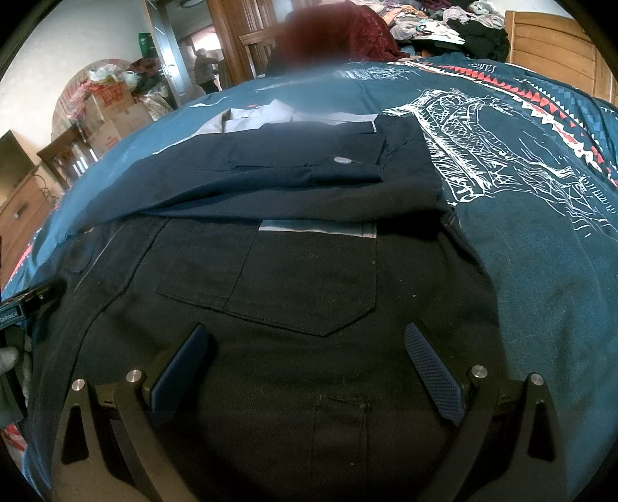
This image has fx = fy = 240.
Query: Checking: how far is the spot at pixel <392, 344> from my camera right now?
Result: The spot at pixel <392, 344> sits about 3.7 in away.
Query: Need depth of the patch pocket seen at <286, 286> from the camera.
Result: It's 4.7 in away.
Query: how much further is the spot at pixel <301, 171> than the spot at pixel <262, 393> from the cam
Result: The spot at pixel <301, 171> is 3.5 in farther back.
Query: Distance from camera: which is greater, the spot at pixel <236, 168> or the spot at pixel <244, 409>?
Result: That would be the spot at pixel <236, 168>.
Query: I want to know how far the spot at pixel <381, 417> is from the camera.
Result: Roughly 2.9 in.
